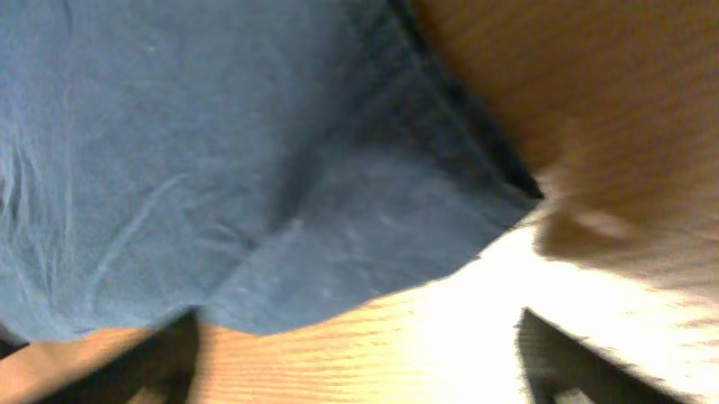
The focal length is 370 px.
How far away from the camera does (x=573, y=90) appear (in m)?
0.092

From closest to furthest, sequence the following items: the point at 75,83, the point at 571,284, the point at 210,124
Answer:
1. the point at 571,284
2. the point at 210,124
3. the point at 75,83

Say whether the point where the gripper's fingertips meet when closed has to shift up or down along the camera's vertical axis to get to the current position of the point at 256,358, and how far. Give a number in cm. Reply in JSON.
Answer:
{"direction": "down", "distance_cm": 5.4}

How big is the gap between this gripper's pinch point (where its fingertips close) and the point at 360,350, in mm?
73

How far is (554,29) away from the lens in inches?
3.53

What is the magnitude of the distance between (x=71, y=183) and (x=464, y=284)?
9.86 inches

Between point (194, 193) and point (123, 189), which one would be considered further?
point (123, 189)

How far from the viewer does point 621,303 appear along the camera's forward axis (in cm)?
10.1

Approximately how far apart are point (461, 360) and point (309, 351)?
0.251 feet

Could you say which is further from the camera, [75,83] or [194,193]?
[75,83]

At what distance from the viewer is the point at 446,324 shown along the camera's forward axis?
133mm

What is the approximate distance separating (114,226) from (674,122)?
10.33 inches

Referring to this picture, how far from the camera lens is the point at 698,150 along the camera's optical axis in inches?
3.29

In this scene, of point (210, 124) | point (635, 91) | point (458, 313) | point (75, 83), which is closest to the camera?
point (635, 91)

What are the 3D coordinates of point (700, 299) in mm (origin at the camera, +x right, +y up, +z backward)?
(88, -25, -92)

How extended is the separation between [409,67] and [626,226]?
0.074 meters

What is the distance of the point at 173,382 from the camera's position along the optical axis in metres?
0.078

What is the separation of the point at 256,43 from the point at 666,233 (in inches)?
5.53

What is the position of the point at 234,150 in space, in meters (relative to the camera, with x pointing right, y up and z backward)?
(-0.052, 0.021, -0.156)

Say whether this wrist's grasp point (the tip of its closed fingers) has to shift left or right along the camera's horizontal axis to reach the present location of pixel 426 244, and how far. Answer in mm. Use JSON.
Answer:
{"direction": "right", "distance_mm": 24}

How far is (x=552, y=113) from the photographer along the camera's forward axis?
0.096 metres

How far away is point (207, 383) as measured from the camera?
244 millimetres

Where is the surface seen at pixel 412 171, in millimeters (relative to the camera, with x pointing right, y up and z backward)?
(18, 10, -118)

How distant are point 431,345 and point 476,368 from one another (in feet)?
0.058

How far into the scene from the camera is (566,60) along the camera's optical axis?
0.297 feet

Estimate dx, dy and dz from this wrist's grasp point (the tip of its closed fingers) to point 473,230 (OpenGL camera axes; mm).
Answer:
(37, 25, -21)

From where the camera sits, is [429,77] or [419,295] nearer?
[429,77]
